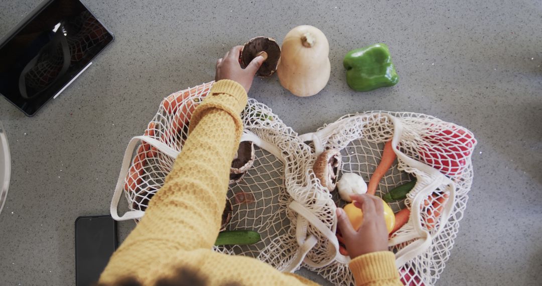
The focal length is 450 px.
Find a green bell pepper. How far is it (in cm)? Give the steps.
Location: (370, 68)
Opposite edges: (344, 67), (394, 68)
Span in the image = √((394 - 344)² + (68 - 67)²) = 50 px
Actual span ≈ 9.2 cm
Depth = focal length × actual span / span in the image = 450 × 9.2 / 50 = 82.8 cm
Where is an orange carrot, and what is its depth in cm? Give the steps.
Location: (381, 168)
Opposite edges: (369, 194), (391, 140)
Span in the image = √((391 - 369)² + (194 - 140)²) = 58 px
Actual span ≈ 10.5 cm
Depth = focal length × actual span / span in the image = 450 × 10.5 / 58 = 81.5 cm
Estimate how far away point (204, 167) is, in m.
0.590
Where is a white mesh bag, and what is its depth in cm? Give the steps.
Location: (244, 194)
Opposite edges: (133, 138), (330, 208)
Span in the image = √((330 - 133)² + (208 - 138)²) = 209 px
Actual span ≈ 37.4 cm
Depth = focal length × actual span / span in the image = 450 × 37.4 / 209 = 80.5 cm
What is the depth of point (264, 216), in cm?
82.5
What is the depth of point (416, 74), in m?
0.848
